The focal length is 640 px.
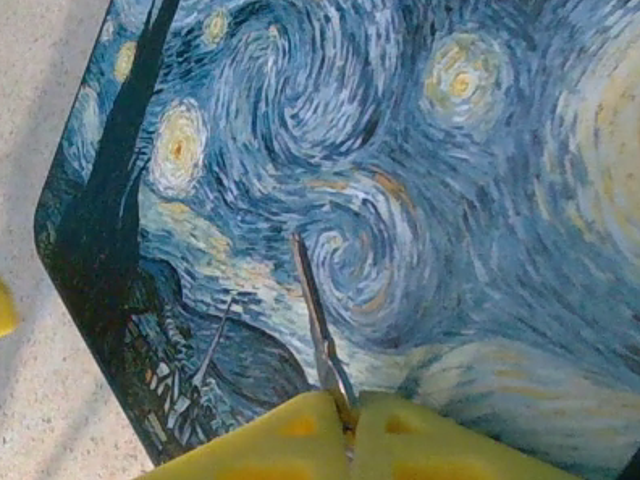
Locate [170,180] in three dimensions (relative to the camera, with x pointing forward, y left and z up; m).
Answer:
(0.148, 0.035, 0.014)

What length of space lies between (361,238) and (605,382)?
0.04m

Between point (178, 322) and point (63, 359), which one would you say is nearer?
point (178, 322)

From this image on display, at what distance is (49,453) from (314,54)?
0.996 feet

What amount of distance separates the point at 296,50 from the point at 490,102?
0.04 meters

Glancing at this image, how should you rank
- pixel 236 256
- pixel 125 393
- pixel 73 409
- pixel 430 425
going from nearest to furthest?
1. pixel 430 425
2. pixel 236 256
3. pixel 125 393
4. pixel 73 409

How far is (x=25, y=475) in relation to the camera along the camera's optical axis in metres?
0.36

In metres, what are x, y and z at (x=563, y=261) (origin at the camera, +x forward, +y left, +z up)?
(0.081, -0.032, -0.003)

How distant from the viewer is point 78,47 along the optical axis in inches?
14.47

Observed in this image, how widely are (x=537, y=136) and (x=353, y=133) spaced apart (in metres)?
0.03

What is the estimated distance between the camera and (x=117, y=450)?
0.30 metres

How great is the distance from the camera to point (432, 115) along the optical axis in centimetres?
9.7

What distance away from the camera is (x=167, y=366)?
14.2 cm

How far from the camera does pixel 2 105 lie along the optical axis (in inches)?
17.54

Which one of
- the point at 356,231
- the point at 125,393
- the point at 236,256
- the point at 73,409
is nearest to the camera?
the point at 356,231

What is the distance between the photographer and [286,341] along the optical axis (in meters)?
0.12

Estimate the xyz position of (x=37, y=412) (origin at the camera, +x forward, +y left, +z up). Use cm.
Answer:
(35.7, 15.4, -9.4)

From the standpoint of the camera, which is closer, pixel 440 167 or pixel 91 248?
pixel 440 167

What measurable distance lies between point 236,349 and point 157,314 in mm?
29

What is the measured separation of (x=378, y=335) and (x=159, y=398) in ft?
0.21

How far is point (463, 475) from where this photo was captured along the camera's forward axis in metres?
0.07

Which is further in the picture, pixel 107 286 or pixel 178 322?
pixel 107 286

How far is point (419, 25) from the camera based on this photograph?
100 millimetres
